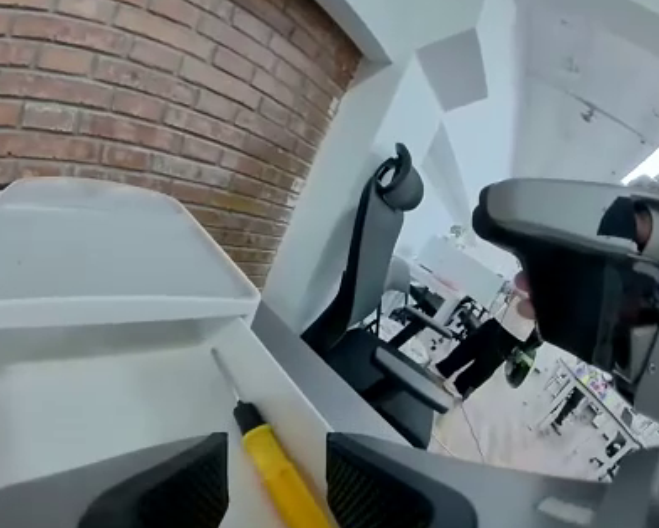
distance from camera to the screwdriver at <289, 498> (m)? Depth: 0.093 metres.
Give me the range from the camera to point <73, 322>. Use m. That's 0.074 metres.
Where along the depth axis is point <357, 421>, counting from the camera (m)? Its depth is about 0.214 metres.
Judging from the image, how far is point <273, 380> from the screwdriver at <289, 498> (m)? Somewhere around 0.066 metres.
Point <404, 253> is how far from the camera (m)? Estimated at 2.150 metres.
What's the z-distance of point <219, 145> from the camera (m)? 0.622 metres.
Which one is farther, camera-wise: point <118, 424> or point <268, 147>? Point <268, 147>, by depth.
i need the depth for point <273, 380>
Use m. Somewhere near 0.135 metres.
